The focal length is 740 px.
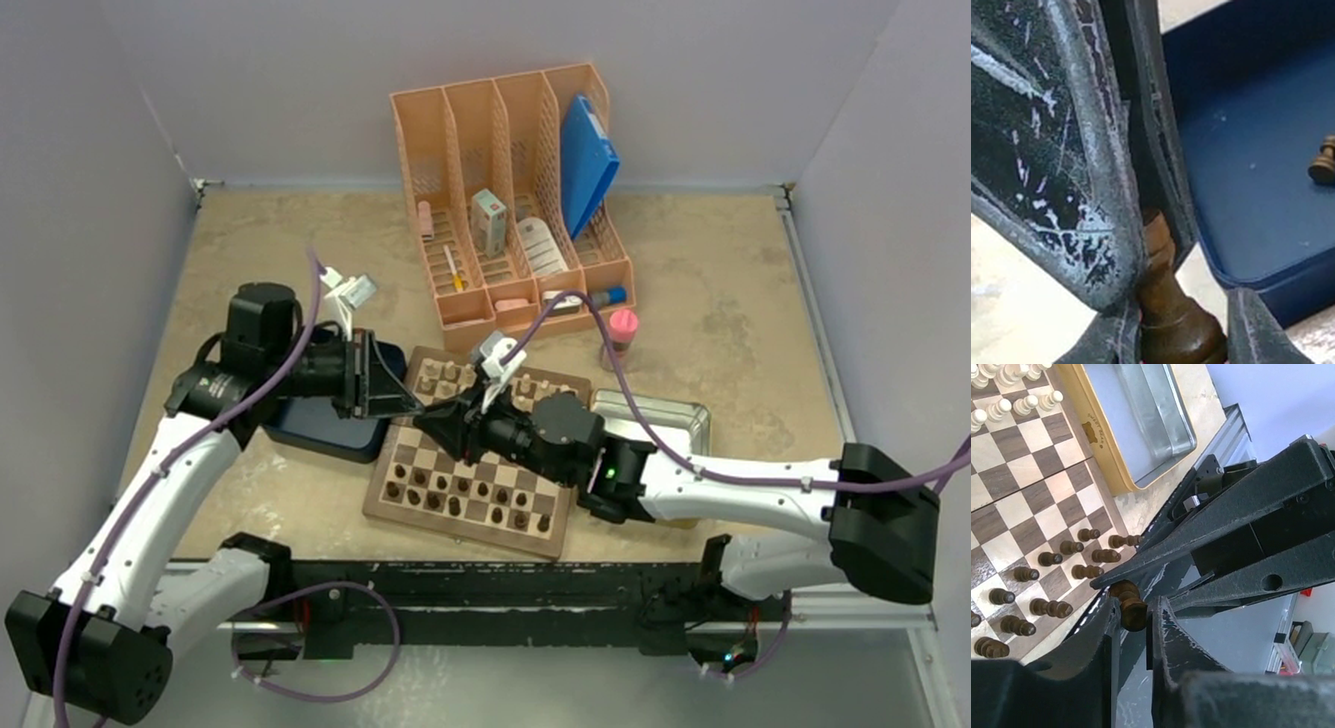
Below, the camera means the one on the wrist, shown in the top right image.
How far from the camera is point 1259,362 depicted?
0.327 feet

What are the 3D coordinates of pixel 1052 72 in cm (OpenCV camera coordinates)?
(-1.6, -1.7, 11.7)

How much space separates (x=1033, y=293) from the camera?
43.8 cm

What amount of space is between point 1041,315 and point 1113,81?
32.4 centimetres

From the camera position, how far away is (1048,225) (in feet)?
0.402

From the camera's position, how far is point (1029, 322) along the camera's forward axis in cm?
42.7

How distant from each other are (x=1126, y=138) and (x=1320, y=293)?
0.749 ft

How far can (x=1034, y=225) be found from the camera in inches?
4.87

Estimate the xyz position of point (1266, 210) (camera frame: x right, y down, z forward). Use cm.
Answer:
(6.3, 1.6, 40.6)

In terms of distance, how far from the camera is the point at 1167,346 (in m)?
0.130

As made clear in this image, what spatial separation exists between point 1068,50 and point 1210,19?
0.327 meters

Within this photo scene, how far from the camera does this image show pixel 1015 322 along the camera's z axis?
1.415 ft

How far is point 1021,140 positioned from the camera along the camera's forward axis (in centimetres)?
12.2

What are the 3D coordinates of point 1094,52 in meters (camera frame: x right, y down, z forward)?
(-0.009, -0.020, 0.118)

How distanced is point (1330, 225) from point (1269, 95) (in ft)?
0.340

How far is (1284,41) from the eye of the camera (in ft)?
1.501
